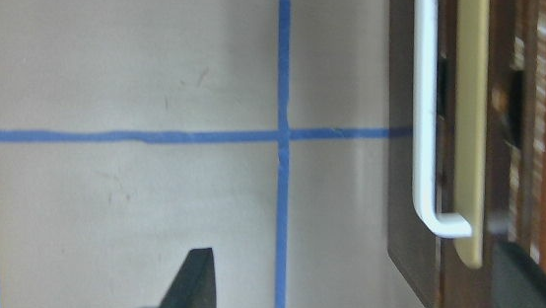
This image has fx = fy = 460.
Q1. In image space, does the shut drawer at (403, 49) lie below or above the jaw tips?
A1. The shut drawer at (403, 49) appears above the jaw tips in the image.

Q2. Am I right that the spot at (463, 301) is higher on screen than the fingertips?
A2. No.

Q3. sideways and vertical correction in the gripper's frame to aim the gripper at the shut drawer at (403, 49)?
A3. It's 61mm right and 68mm up in the gripper's frame.

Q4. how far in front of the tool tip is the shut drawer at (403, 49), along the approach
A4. 228mm or so.

